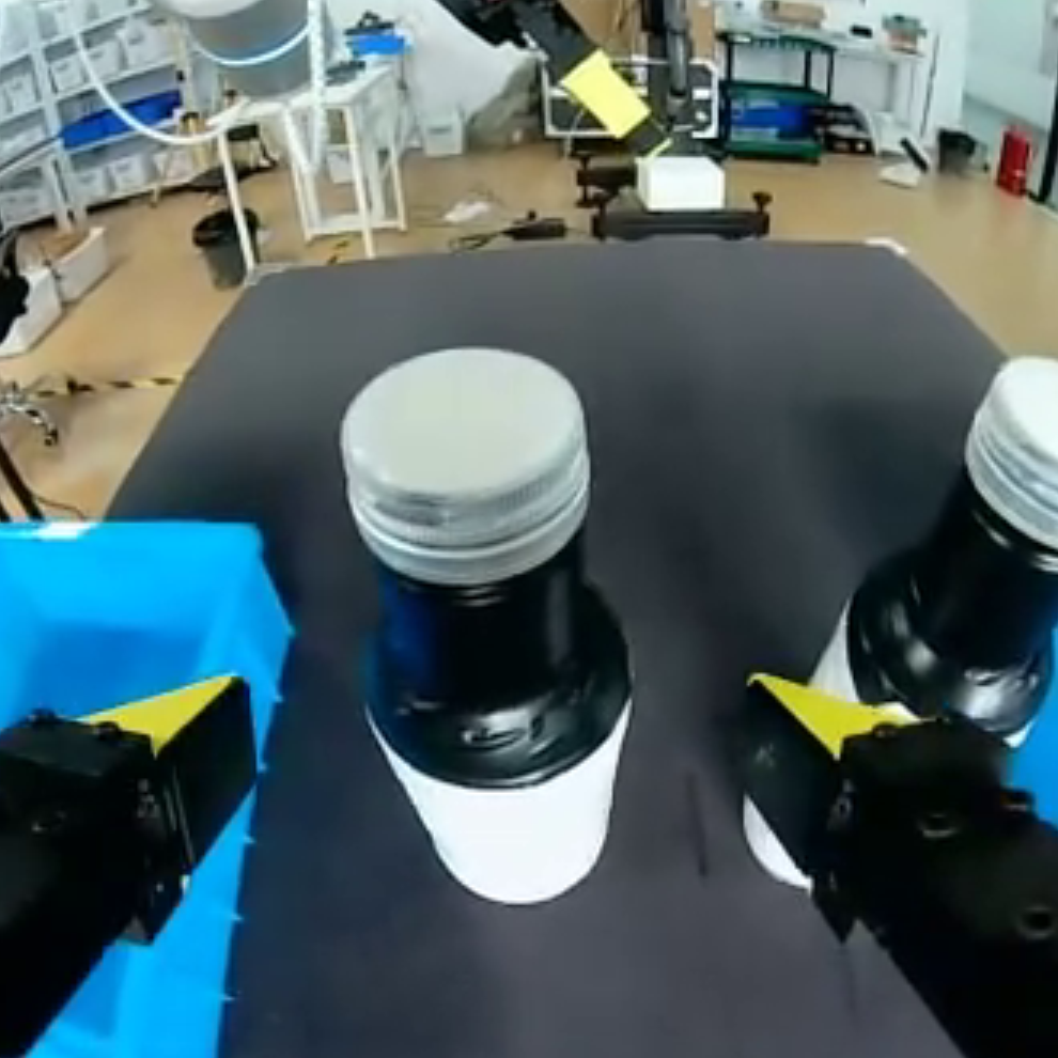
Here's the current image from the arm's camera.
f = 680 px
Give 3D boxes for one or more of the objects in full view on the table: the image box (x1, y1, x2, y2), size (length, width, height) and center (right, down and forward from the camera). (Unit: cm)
black bottle: [343, 349, 632, 904]; [5.1, 4.8, 19.6]; [-0.6, 6.0, 16.5] cm

